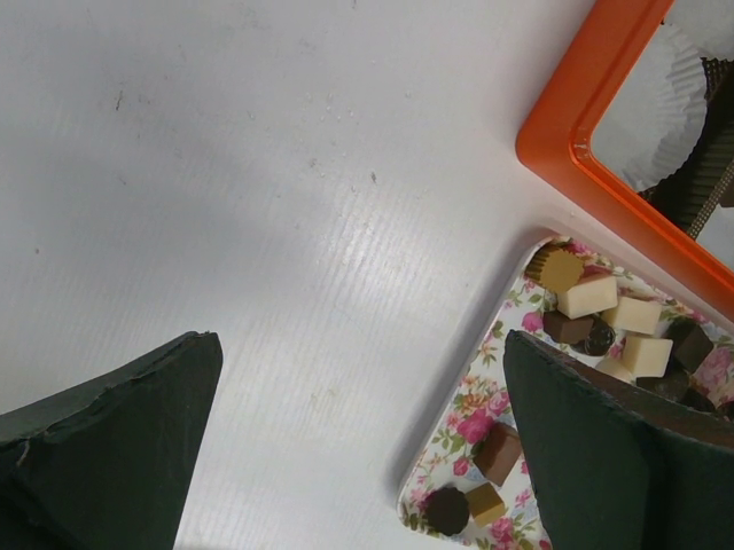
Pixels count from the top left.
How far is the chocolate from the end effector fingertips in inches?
8.6 inches.

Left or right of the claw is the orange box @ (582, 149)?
Right.

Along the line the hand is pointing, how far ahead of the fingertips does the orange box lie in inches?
4.9 inches.

